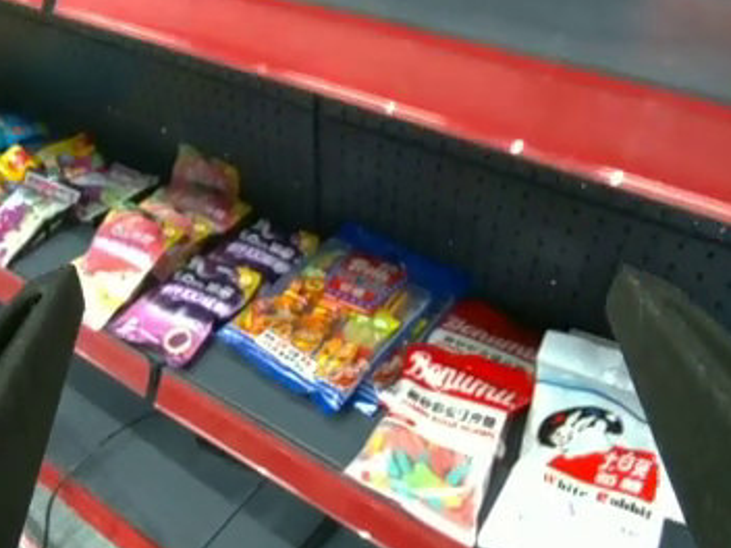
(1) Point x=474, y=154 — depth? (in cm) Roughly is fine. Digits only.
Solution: 72
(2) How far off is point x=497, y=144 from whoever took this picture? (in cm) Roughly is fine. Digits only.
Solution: 33
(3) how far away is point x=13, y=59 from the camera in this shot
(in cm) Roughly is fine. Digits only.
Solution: 108
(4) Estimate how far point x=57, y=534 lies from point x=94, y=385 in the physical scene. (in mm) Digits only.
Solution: 265
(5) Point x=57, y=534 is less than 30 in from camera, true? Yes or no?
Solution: No
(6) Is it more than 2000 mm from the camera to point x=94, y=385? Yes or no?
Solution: No
